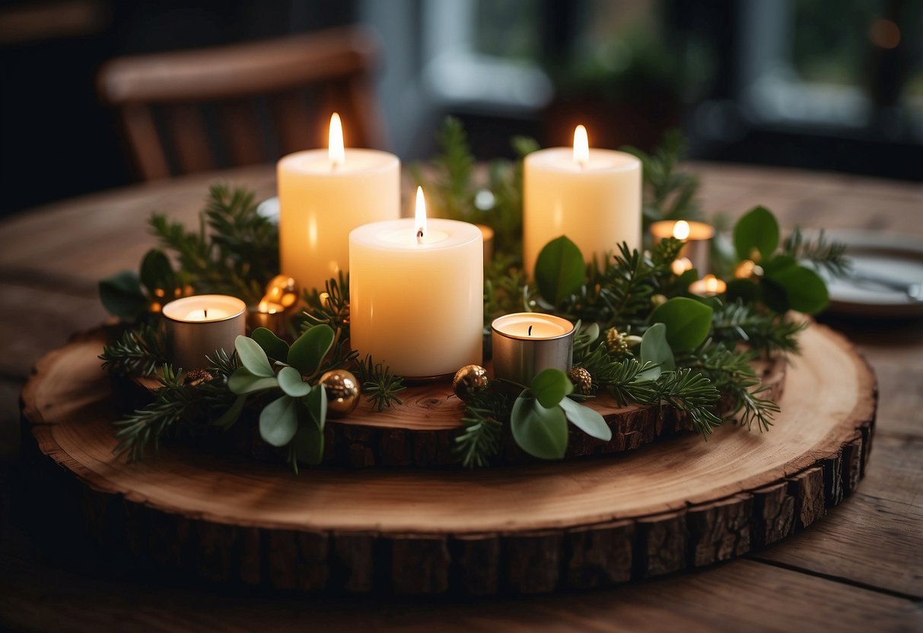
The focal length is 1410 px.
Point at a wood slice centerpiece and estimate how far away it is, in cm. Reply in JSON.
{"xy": [462, 506], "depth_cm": 72.8}
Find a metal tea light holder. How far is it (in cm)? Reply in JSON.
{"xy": [531, 345], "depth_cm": 76.4}
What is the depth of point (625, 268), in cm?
84.3
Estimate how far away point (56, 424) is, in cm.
81.3
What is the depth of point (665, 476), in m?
0.760
